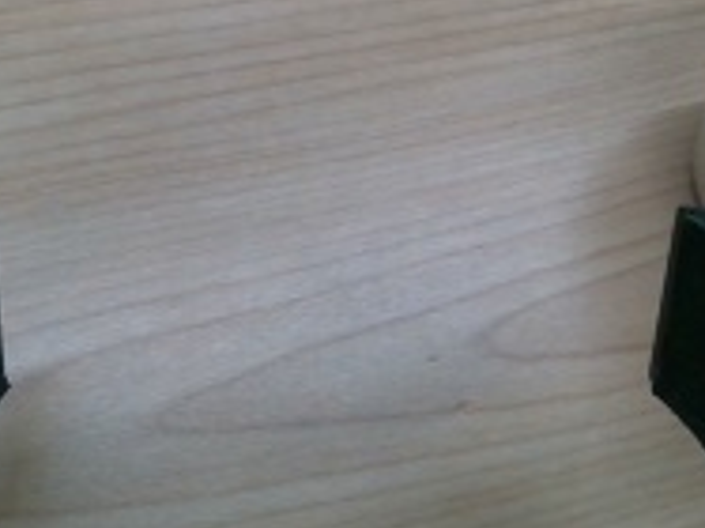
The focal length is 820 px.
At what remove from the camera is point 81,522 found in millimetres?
107

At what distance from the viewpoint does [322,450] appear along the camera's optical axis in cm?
11.9

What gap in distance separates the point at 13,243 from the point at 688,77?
5.09 inches

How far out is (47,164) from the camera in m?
0.127

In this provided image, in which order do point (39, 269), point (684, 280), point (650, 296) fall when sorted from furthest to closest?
point (650, 296) > point (39, 269) > point (684, 280)

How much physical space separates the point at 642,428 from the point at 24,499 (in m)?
0.091

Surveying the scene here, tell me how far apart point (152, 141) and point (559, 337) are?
73mm

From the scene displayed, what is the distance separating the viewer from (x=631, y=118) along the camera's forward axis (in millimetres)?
157

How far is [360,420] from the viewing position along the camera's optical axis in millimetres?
122

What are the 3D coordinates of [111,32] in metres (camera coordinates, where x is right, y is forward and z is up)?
(-0.043, 0.140, 0.041)

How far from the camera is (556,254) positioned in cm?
14.1

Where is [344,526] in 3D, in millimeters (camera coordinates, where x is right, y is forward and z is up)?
(-1, 115, -36)

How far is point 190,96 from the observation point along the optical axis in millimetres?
138

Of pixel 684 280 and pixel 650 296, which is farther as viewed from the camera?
pixel 650 296

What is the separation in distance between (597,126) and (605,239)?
0.077 ft

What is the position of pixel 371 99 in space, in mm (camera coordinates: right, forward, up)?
(3, 146, 29)

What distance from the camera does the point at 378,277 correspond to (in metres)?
0.132

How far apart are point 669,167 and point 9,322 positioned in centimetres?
11.7

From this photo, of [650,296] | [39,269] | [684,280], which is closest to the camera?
[684,280]

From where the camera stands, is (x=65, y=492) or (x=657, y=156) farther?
(x=657, y=156)

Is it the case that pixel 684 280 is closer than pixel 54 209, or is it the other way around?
pixel 684 280

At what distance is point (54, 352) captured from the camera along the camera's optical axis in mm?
115

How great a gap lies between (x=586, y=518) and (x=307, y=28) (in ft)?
0.306
